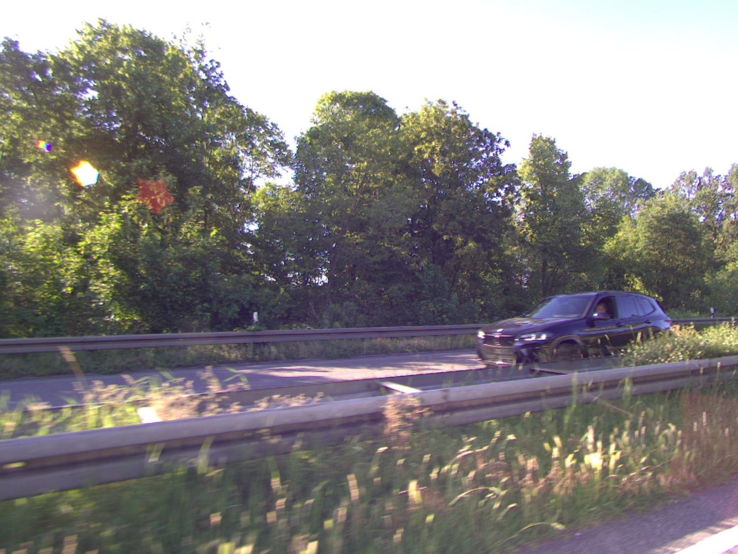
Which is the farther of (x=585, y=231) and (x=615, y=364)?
(x=585, y=231)

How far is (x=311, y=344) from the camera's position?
1390cm

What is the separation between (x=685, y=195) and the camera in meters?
60.3

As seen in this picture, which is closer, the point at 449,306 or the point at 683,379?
the point at 683,379

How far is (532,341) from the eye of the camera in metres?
9.98

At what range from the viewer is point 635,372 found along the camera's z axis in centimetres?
522

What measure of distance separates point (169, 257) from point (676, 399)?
14138 mm

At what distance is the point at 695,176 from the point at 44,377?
71.5 metres

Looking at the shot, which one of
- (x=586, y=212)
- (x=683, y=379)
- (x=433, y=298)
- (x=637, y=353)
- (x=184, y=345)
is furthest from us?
(x=586, y=212)

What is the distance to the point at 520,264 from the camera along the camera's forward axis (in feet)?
194

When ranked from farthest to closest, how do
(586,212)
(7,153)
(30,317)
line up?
1. (7,153)
2. (586,212)
3. (30,317)

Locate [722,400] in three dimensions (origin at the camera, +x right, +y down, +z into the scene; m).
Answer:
(3.90, 1.31, 5.49)

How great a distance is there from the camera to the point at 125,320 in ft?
48.3

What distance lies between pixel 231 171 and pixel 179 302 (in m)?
25.0

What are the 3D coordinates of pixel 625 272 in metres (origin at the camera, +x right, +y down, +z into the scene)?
(31.00, -0.56, 60.25)

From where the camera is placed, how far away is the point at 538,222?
2344 centimetres

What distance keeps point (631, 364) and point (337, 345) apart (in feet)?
32.3

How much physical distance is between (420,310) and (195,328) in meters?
8.53

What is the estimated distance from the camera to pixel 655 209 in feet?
181

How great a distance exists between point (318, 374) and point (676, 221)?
53.5 meters

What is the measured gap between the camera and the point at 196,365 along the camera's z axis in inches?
465

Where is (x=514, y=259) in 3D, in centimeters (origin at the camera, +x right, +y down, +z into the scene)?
(1824, -208, 6252)

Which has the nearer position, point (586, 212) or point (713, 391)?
point (713, 391)
